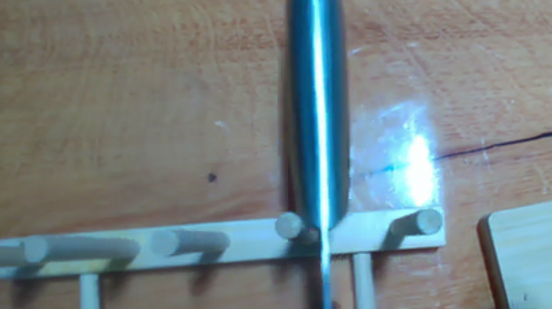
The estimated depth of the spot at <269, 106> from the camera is 31.7 cm.
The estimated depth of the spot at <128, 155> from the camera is 32.0 cm.
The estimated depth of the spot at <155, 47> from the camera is 32.8 cm.
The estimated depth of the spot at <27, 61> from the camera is 33.4 cm.
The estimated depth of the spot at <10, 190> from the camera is 32.3 cm.
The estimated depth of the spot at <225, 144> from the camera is 31.5 cm.
